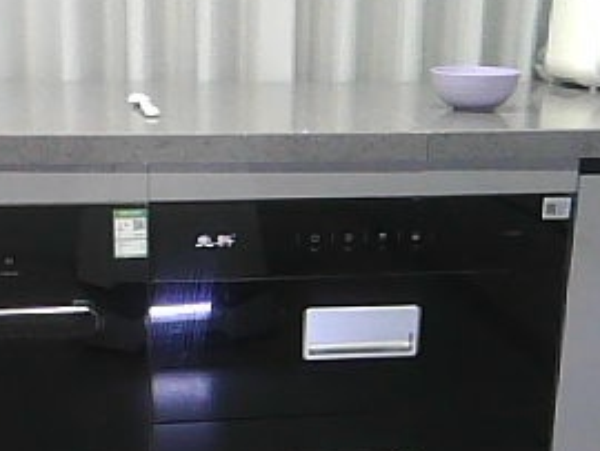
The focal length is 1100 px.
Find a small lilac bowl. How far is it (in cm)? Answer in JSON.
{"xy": [465, 85], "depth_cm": 158.3}
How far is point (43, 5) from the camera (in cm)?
193.8
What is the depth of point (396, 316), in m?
1.50
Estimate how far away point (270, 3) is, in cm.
197.3
